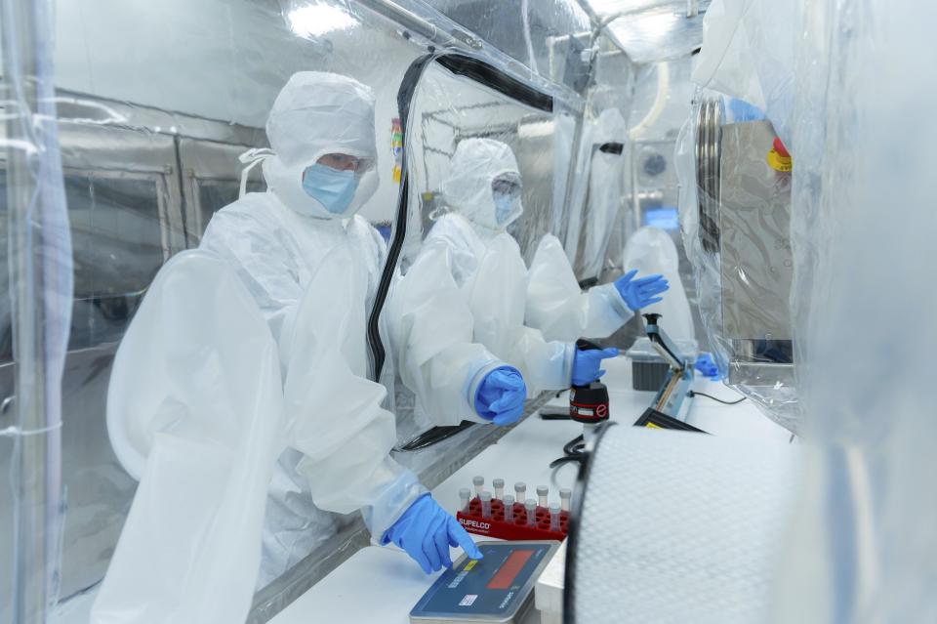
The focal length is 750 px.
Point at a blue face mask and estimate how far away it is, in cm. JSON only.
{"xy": [330, 187], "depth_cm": 174.2}
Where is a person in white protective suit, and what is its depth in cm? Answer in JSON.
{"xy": [296, 299], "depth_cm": 163.6}
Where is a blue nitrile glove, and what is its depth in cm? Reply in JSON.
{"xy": [429, 535], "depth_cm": 143.6}
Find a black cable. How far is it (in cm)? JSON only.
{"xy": [714, 398], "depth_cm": 267.2}
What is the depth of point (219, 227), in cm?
158.6
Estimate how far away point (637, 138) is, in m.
3.922
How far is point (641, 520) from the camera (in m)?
0.775
